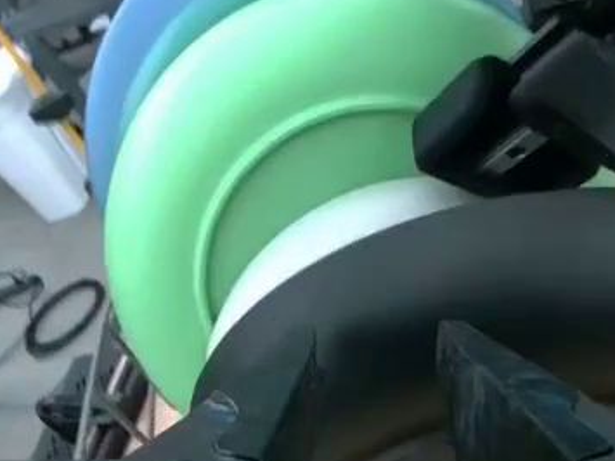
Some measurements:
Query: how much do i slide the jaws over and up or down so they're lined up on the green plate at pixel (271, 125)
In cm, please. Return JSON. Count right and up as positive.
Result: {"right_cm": -2.9, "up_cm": 3.3}
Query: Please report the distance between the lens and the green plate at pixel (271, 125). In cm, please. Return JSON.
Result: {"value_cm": 16.5}
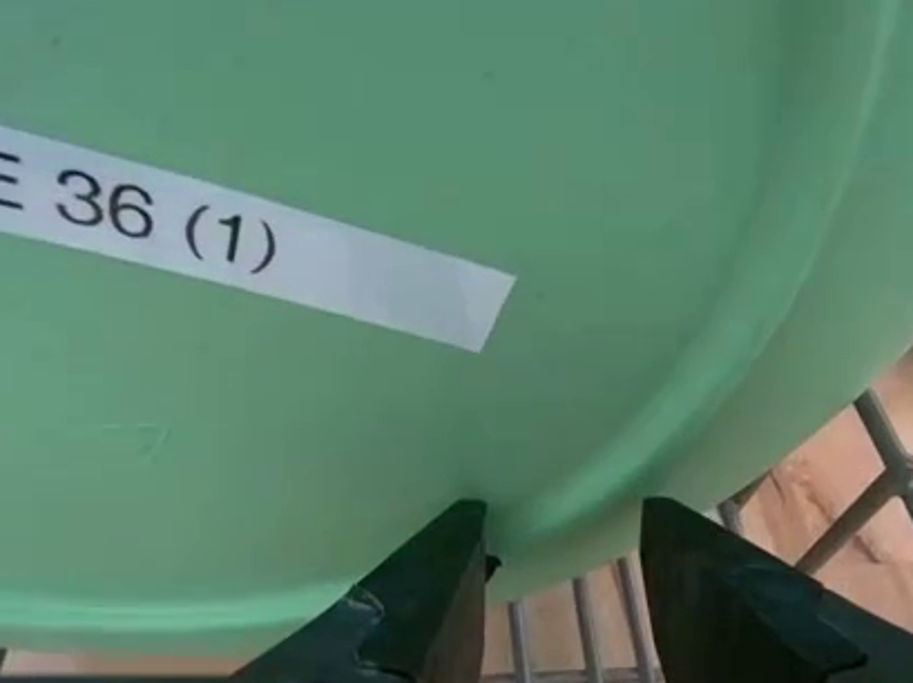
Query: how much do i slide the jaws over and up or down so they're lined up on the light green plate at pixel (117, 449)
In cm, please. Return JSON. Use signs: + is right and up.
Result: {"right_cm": -6.3, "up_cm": 1.6}
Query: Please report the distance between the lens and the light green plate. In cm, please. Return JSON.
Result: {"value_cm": 10.0}
